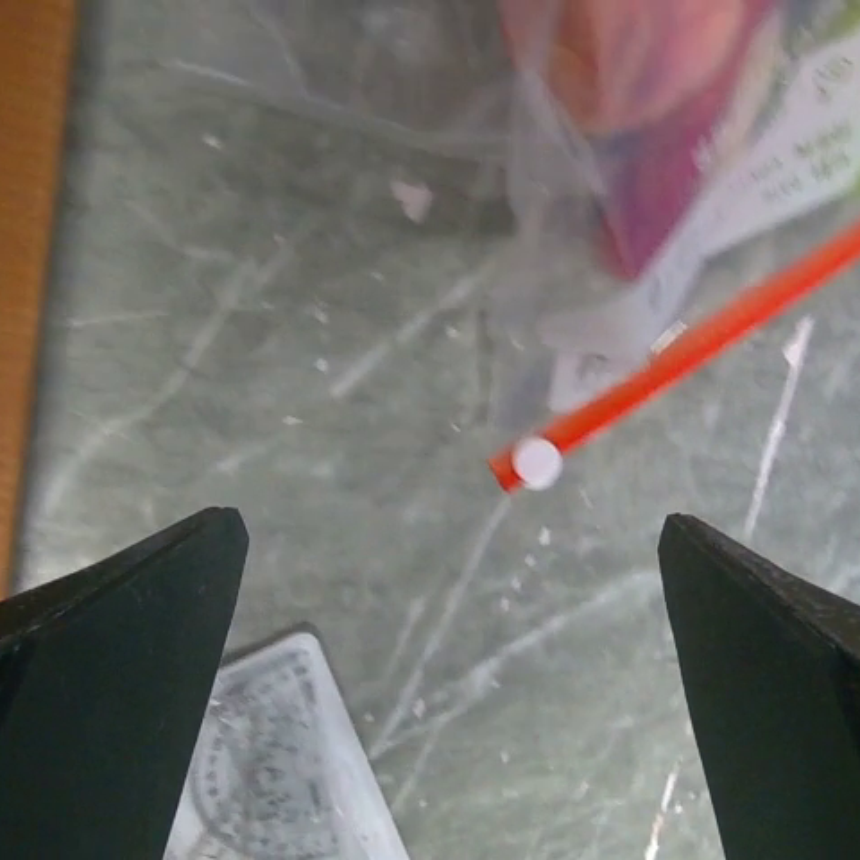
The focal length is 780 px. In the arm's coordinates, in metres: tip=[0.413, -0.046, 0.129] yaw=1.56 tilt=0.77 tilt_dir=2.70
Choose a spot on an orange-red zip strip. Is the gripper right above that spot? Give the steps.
Orange-red zip strip: at (674, 362)
Where the gripper would land: (327, 416)
Error right in the picture ≈ 0.116 m
Error up in the picture ≈ 0.017 m
Picture right, in the arm's axes = (cos(yaw), sin(yaw)) = (cos(1.56), sin(1.56)) = (0.011, 1.000)
Picture up, in the arm's axes = (-sin(yaw), cos(yaw)) = (-1.000, 0.011)
Move = error right × picture right + error up × picture up = 0.116 × (0.011, 1.000) + 0.017 × (-1.000, 0.011) = (-0.016, 0.116) m
New position = tip + move = (0.413, -0.046) + (-0.016, 0.116) = (0.397, 0.070) m
Distance to move = √((-0.016)² + 0.116²) = 0.117 m
Lined up (within 0.02 m)? 0.117 ≥ 0.02, so no
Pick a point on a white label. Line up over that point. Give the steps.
White label: at (801, 165)
Where the gripper would land: (327, 416)
Error right in the picture ≈ 0.137 m
Error up in the picture ≈ 0.081 m
Picture right, in the arm's axes = (cos(yaw), sin(yaw)) = (cos(1.56), sin(1.56)) = (0.011, 1.000)
Picture up, in the arm's axes = (-sin(yaw), cos(yaw)) = (-1.000, 0.011)
Move = error right × picture right + error up × picture up = 0.137 × (0.011, 1.000) + 0.081 × (-1.000, 0.011) = (-0.079, 0.138) m
New position = tip + move = (0.413, -0.046) + (-0.079, 0.138) = (0.334, 0.092) m
Distance to move = √((-0.079)² + 0.138²) = 0.159 m
Lined up before the move (within 0.02 m)? 0.159 ≥ 0.02, so no
